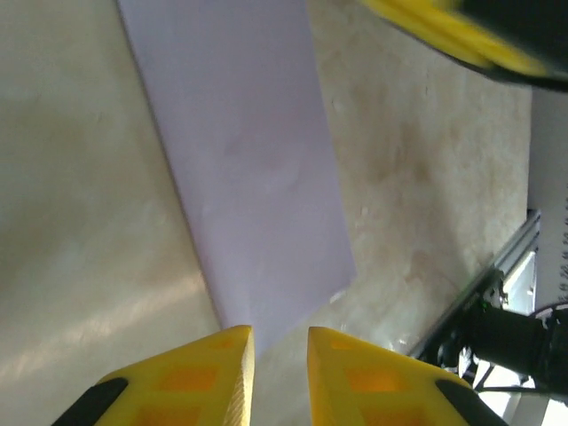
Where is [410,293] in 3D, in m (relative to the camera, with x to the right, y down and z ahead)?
(0.112, 0.066, 0.295)

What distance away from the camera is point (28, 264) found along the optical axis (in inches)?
4.38

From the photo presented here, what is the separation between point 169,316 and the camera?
147 mm

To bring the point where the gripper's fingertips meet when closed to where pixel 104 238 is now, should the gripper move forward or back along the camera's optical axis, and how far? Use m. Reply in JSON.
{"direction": "forward", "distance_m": 0.032}

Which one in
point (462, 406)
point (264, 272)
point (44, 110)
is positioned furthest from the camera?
point (264, 272)

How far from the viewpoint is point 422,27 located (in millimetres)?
111

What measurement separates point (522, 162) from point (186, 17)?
20.48 inches

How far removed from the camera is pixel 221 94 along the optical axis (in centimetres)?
15.2

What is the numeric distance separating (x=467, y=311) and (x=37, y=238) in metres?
0.40

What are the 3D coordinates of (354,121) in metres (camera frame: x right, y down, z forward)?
(0.048, -0.059, 0.218)

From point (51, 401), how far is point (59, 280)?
0.04 meters

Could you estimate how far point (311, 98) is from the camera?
0.623 ft

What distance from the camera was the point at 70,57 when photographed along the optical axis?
0.370 ft

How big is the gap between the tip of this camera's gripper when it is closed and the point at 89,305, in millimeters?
76

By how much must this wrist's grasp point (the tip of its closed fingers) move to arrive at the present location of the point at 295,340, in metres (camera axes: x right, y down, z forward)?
(0.010, 0.038, 0.110)

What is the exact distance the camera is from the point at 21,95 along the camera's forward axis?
0.10 metres

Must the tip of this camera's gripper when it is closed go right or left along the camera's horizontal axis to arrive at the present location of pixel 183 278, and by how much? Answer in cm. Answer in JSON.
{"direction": "left", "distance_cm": 4.2}

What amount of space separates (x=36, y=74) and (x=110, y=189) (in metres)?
0.04

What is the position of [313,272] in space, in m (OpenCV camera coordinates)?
(0.021, 0.034, 0.207)

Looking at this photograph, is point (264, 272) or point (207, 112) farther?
point (264, 272)

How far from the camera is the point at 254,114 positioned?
166mm

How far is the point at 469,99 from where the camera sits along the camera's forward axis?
0.34m

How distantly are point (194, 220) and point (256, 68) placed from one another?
0.252ft

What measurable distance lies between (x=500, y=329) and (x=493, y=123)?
225mm

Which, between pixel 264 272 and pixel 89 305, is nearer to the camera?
pixel 89 305

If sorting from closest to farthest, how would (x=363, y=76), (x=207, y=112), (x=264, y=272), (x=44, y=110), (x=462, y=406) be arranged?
1. (x=462, y=406)
2. (x=44, y=110)
3. (x=207, y=112)
4. (x=264, y=272)
5. (x=363, y=76)

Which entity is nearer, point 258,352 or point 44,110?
point 44,110
